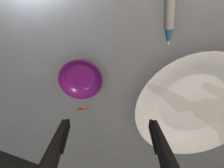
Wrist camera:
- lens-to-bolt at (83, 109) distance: 37.9 centimeters
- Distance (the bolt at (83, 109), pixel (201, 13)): 26.7 centimeters
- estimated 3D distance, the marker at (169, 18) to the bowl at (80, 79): 17.9 centimeters
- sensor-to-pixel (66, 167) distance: 46.8 centimeters
